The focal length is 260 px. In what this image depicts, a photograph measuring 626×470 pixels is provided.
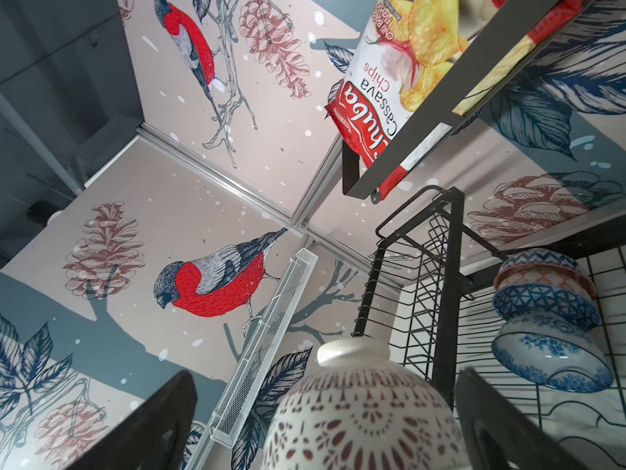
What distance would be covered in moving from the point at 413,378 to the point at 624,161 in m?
0.511

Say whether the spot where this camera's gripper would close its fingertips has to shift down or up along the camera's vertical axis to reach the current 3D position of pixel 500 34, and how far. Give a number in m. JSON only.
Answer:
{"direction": "up", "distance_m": 0.204}

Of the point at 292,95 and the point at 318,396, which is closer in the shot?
the point at 318,396

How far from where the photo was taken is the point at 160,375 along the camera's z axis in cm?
64.8

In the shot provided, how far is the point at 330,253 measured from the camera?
2.947 feet

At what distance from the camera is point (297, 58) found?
0.482m

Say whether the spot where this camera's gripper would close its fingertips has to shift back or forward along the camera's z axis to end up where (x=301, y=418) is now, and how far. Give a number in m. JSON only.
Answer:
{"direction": "forward", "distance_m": 0.032}

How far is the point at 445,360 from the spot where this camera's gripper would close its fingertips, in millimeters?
206

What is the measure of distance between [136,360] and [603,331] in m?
0.864

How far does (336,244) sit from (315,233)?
0.268 ft

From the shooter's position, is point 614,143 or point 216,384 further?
point 216,384

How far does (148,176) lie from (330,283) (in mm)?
623

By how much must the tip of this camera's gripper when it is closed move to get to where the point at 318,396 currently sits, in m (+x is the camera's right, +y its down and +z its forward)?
(-0.001, 0.024, 0.035)

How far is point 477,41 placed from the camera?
0.704ft

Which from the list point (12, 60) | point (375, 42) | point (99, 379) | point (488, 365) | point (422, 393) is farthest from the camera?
point (12, 60)

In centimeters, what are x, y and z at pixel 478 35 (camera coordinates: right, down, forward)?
(13.8, -15.6, 21.1)

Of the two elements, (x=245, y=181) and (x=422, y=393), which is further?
(x=245, y=181)

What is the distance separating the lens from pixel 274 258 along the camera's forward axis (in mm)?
832

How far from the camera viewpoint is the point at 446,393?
0.234 meters

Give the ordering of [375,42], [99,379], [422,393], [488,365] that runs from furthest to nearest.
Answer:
[99,379], [488,365], [375,42], [422,393]

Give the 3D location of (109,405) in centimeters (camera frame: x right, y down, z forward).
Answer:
(-44.4, 34.9, 60.4)

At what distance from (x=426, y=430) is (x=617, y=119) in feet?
1.637

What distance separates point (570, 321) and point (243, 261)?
0.716 metres

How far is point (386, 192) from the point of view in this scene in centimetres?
40.9

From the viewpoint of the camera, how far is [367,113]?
37.9cm

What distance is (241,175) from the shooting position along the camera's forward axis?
2.691ft

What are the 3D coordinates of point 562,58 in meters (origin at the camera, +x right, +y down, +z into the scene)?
(0.327, -0.217, 0.327)
